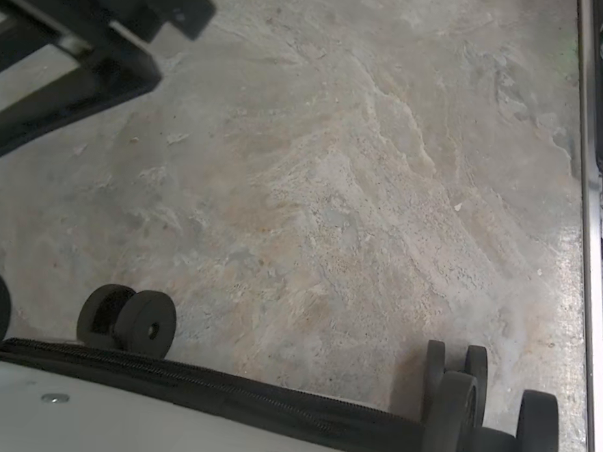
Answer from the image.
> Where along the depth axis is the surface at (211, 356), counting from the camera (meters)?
Roughly 0.368 m
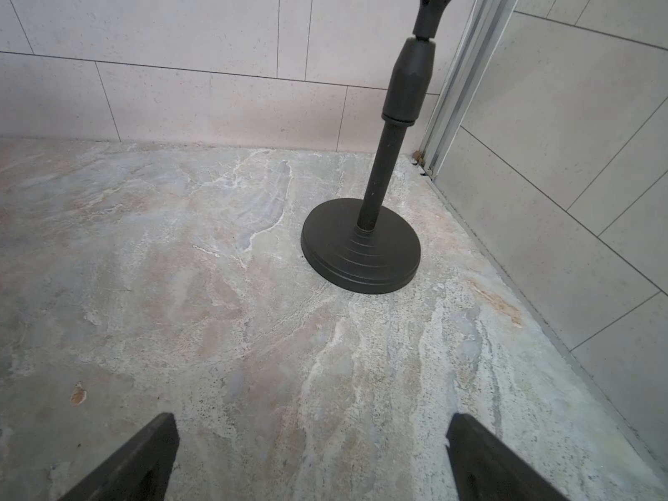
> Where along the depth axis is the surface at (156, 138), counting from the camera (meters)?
Roughly 0.376 m
